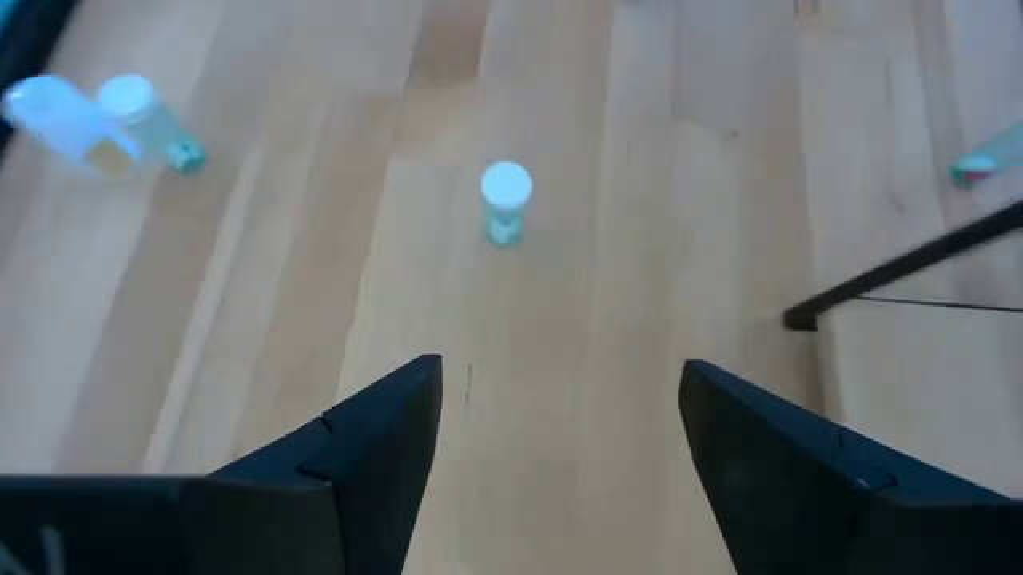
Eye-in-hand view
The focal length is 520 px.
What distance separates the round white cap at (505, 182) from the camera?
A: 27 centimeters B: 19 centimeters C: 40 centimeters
A: 27 centimeters
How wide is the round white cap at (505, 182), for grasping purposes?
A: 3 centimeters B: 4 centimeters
A: 3 centimeters
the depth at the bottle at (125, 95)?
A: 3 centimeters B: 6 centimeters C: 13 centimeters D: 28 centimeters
D: 28 centimeters
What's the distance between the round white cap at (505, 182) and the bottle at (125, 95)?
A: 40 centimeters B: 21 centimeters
B: 21 centimeters
